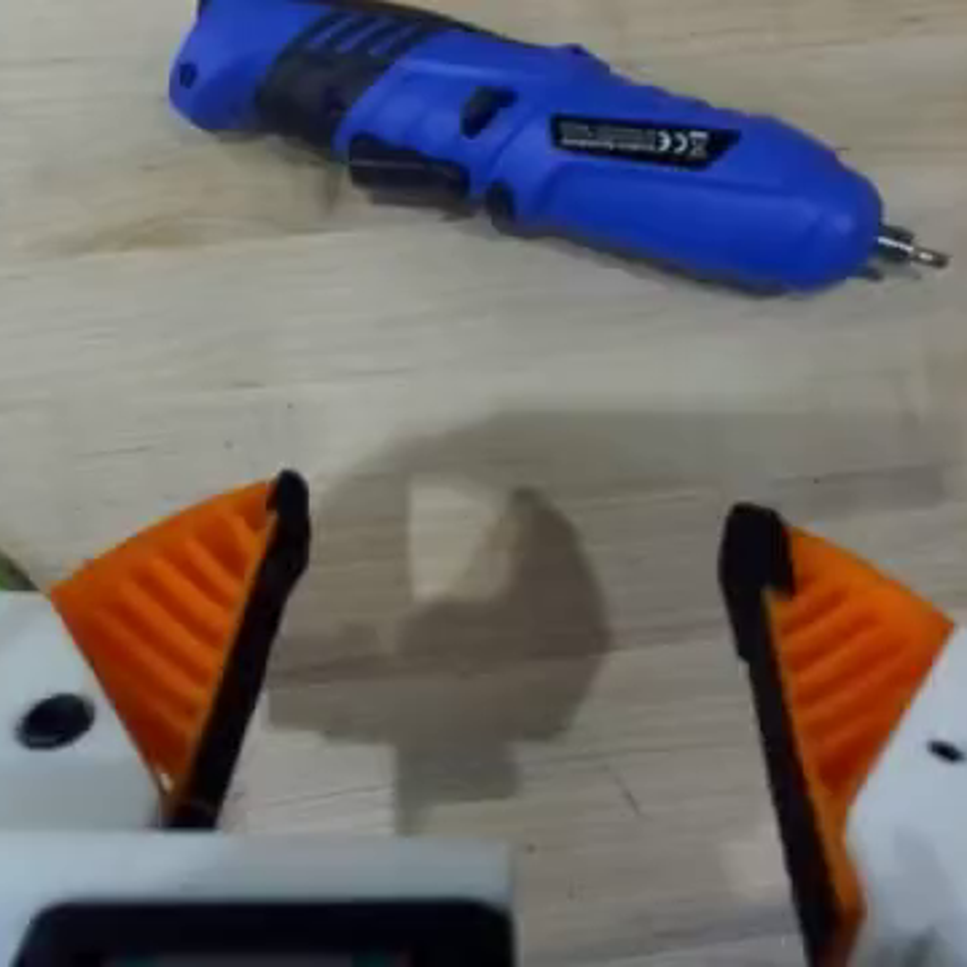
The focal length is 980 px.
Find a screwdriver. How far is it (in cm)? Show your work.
Location: (522, 135)
Endpoints: (179, 48), (903, 231)
Apparent span = sqrt((903 - 179)^2 + (231 - 48)^2) = 747 px
Real span: about 21.6 cm
Depth = focal length * real span / apparent span = 980 * 21.6 / 747 = 28.3 cm
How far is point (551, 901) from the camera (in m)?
0.289
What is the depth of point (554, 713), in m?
0.293
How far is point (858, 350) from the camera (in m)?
0.305
